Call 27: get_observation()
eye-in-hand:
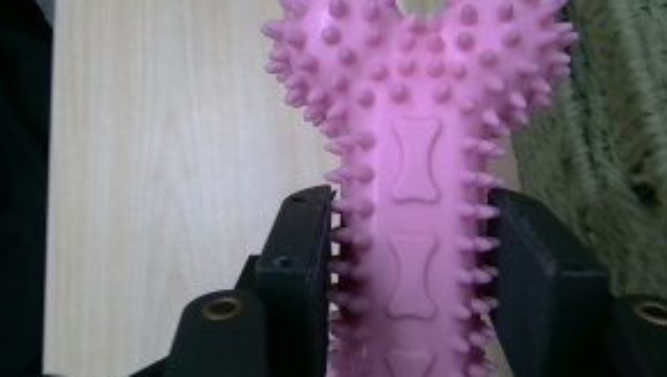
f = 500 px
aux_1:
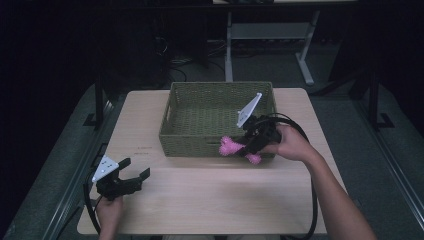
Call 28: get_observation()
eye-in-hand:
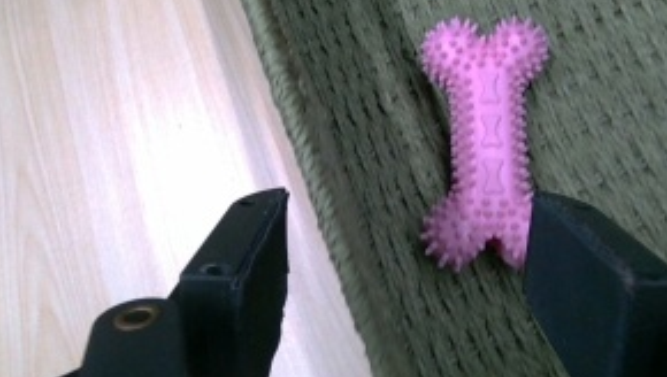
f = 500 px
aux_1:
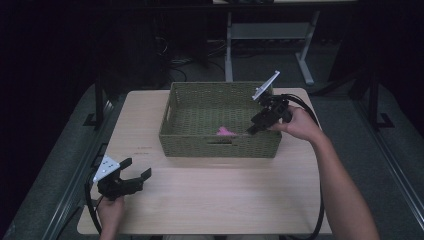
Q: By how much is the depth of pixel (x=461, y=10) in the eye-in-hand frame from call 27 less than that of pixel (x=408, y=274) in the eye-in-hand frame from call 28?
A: 15.2 cm.
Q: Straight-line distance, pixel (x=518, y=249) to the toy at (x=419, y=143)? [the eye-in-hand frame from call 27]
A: Approximately 2.3 cm.
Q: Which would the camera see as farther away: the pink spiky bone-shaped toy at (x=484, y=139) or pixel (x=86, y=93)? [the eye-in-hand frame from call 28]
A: Pixel (x=86, y=93).
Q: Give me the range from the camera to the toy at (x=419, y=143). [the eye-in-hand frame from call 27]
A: Approximately 8.0 cm.
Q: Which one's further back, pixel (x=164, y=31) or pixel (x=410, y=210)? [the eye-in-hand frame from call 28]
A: Pixel (x=164, y=31).
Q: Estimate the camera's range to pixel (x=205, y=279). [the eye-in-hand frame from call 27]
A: Approximately 25.1 cm.
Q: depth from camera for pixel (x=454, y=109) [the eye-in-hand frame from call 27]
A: Approximately 8.0 cm.
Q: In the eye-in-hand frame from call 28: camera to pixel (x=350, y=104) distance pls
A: Approximately 26.1 cm.
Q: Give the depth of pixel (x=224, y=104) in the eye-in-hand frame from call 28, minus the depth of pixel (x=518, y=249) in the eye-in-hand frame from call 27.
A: 20.5 cm.
